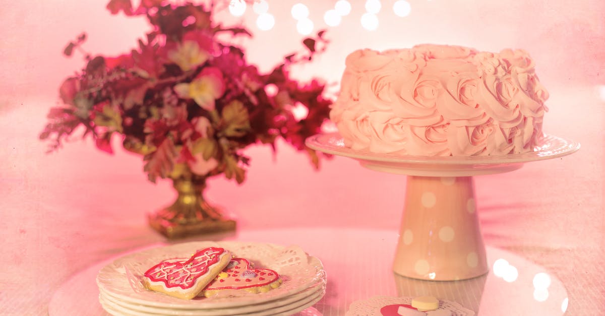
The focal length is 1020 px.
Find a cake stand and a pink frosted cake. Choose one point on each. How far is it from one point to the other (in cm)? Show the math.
Cake stand: pixel (441, 203), depth ≈ 113.1 cm
Pink frosted cake: pixel (440, 101), depth ≈ 103.6 cm
Offset in the image plane ≈ 11.0 cm
Depth offset = 113.1 - 103.6 = 9.5 cm
Straight-line distance = √(offset in the image plane² + depth offset²) = √(11.0² + 9.5²) = 14.5 cm
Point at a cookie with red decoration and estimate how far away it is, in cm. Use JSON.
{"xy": [187, 273], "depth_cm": 98.6}
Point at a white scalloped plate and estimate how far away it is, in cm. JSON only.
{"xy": [443, 164], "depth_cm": 104.6}
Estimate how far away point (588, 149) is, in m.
1.414
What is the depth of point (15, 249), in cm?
121.1
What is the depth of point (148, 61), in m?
1.222
